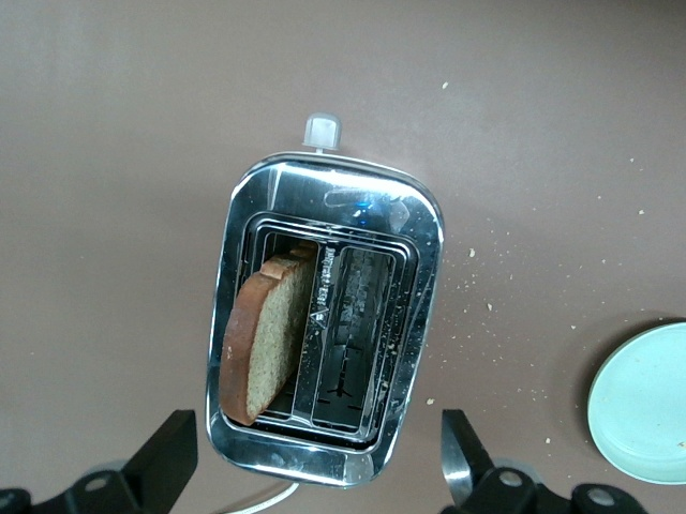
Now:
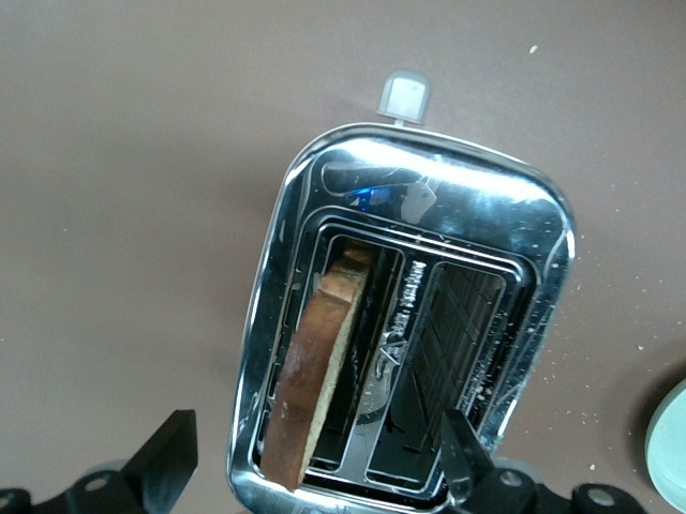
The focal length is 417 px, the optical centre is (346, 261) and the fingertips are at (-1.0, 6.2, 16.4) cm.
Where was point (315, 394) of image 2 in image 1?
[250, 340]
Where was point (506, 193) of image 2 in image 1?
[385, 193]
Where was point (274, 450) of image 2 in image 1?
[226, 385]
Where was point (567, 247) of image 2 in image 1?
[437, 230]
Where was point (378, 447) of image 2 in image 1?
[324, 403]
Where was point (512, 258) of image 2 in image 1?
[399, 241]
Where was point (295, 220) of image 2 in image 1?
[239, 223]
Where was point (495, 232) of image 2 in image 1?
[381, 222]
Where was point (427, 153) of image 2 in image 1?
[325, 169]
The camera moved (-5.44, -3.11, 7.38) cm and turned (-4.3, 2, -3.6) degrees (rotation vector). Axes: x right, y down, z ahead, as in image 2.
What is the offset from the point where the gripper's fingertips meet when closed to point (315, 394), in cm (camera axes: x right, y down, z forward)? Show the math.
In image 1: (250, 340)
Lens distortion: small
With the camera's turn undone = (250, 340) rotated by (4.3, -2, 3.6) degrees = (232, 302)
Disparity in y = 302 - 394 = -92 px
Pixels from centre = 302 - 261 = 41 px
Depth = (focal length · move down - pixels from centre · move ahead) / disparity = (417 · (-3.11) - 41 · 7.38) / (-92) = (-1296.87 - 302.58) / (-92) = -1599.45 / (-92) = 17.4 cm
Right of the camera = (x - centre x) · depth / focal length = (315 - 346) · 17.4 / 417 = -1.3 cm
Down from the camera = (y - centre y) · depth / focal length = (394 - 261) · 17.4 / 417 = 5.5 cm
Offset = (right, down, depth) - fingertips = (-1.3, 5.5, 17.4) - (-1.0, 6.2, 16.4) = (-0.3, -0.7, 1.0) cm
Between the fingers? maybe
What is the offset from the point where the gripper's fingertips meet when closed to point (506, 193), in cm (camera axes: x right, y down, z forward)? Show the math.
In image 1: (385, 193)
Lens distortion: small
With the camera's turn undone = (385, 193) rotated by (4.3, -2, 3.6) degrees = (376, 163)
Disparity in x = 376 - 506 = -130 px
Pixels from centre = 376 - 346 = 30 px
Depth = (focal length · move right - pixels from centre · move ahead) / disparity = (417 · (-5.44) - 30 · 7.38) / (-130) = (-2268.48 - 221.4) / (-130) = -2489.88 / (-130) = 19.2 cm
Right of the camera = (x - centre x) · depth / focal length = (506 - 346) · 19.2 / 417 = 7.4 cm
Down from the camera = (y - centre y) · depth / focal length = (193 - 261) · 19.2 / 417 = -3.1 cm
Offset = (right, down, depth) - fingertips = (7.4, -3.1, 19.2) - (-1.0, 6.2, 16.4) = (8.4, -9.3, 2.8) cm
Between the fingers? no
